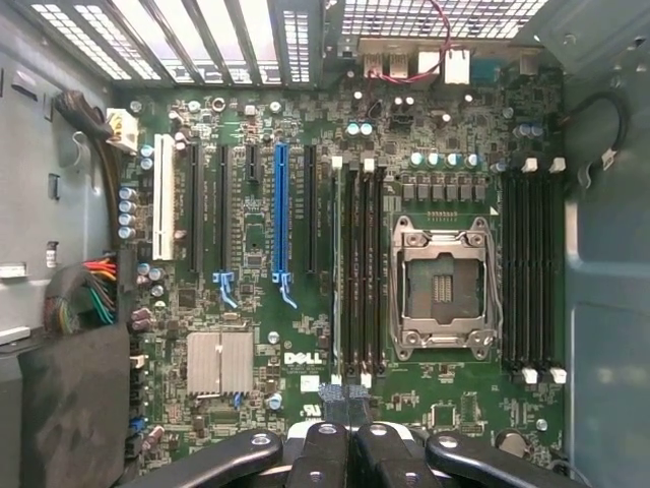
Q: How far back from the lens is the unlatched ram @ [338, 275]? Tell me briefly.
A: Maybe 26.4 cm.
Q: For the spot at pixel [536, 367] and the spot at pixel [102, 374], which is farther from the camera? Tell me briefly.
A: The spot at pixel [536, 367] lies farther out.
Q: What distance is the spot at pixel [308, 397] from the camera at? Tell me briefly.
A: Maybe 28.9 cm.
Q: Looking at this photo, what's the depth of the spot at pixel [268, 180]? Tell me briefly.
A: Roughly 29.2 cm.
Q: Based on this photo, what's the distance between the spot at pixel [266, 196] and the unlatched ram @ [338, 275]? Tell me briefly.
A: I get 8.0 cm.
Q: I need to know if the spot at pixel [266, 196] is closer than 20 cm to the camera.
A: no
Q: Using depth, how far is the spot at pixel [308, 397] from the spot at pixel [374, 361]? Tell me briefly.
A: It comes to 5.4 cm.
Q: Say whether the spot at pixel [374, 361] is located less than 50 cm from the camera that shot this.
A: yes
